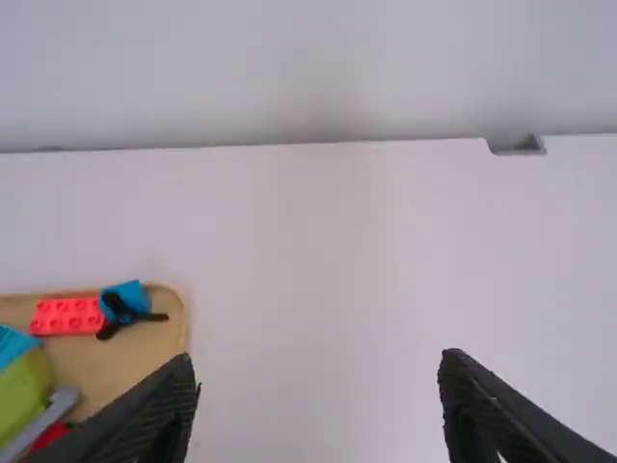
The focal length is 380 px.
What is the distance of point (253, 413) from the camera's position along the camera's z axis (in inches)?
11.45

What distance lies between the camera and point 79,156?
44.4 cm

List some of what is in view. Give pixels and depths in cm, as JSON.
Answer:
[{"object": "red brick", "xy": [63, 316], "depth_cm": 32.2}, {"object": "wooden tray", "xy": [145, 357], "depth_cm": 31.1}]

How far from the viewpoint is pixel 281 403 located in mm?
294

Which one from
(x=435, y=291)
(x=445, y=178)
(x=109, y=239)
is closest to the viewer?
(x=435, y=291)

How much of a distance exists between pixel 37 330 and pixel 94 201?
0.15m

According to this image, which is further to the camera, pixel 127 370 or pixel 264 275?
pixel 264 275

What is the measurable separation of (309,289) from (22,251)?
11.47 inches

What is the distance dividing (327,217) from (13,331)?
0.29 metres

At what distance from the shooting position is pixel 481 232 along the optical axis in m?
0.38

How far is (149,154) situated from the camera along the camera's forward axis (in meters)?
0.44

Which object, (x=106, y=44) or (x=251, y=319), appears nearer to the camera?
(x=251, y=319)

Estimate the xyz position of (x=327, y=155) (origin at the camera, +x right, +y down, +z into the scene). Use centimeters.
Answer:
(1.2, -9.3, 44.0)

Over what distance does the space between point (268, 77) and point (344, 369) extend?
30.7 cm

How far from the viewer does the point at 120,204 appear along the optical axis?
1.323 feet

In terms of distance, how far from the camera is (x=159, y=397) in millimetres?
74

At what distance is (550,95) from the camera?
0.43 meters

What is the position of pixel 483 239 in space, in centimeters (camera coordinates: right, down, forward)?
(16.6, 0.5, 37.4)
